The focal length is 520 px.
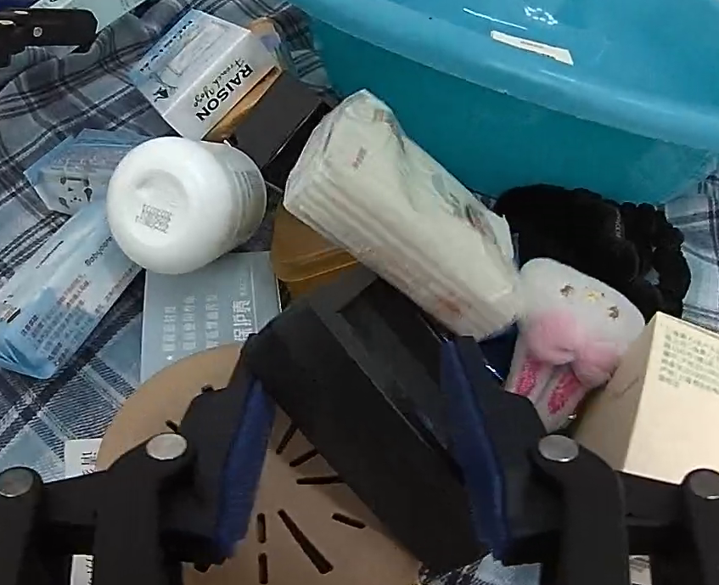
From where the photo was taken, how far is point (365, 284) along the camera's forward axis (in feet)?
0.417

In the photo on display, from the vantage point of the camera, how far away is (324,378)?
102mm

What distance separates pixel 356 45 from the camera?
19.6 cm

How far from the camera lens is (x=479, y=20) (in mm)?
372

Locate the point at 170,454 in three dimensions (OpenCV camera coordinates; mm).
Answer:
(-30, 27, 77)

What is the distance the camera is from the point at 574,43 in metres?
0.365

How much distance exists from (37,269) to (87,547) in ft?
0.395

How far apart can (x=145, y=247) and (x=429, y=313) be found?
0.079 m

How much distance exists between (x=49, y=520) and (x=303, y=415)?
0.179 feet

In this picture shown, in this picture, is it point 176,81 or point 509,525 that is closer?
point 509,525

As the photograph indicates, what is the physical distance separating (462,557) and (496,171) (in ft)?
0.525

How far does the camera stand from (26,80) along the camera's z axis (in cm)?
25.3

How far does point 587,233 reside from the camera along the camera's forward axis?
17.7cm

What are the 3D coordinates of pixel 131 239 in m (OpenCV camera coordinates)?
(-0.063, -0.013, 0.135)

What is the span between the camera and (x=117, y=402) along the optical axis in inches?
6.33

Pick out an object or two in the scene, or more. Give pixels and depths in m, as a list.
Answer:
- black box (358, 395): 0.101 m
- blue basin (528, 55): 0.145 m
- round tan disc (273, 565): 0.102 m

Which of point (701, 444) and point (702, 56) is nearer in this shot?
point (701, 444)

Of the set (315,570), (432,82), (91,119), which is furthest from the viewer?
(91,119)
